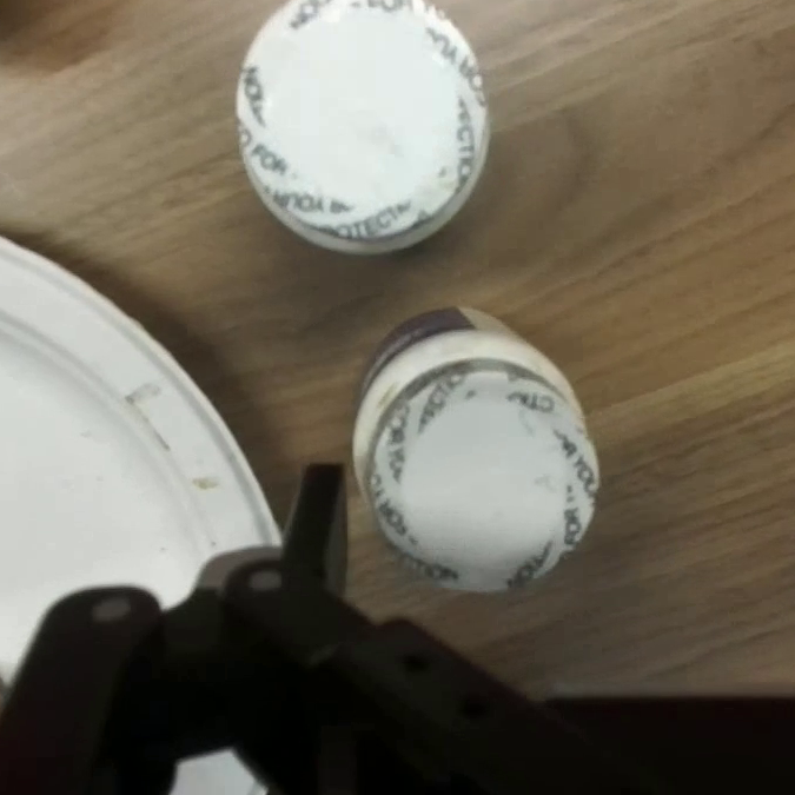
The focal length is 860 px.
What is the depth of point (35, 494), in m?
0.229
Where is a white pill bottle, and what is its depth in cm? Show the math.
Pixel: (478, 465)
Edge pixels: (359, 488), (583, 413)
Size in the image = √((583 − 359)² + (488 − 413)²) = 236 px
True size ≈ 4.1 cm
Distance from the camera = focal length × true size ÷ size in the image = 860 × 4.1 ÷ 236 = 14.9 cm
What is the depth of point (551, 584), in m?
0.241
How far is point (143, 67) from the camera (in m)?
0.212
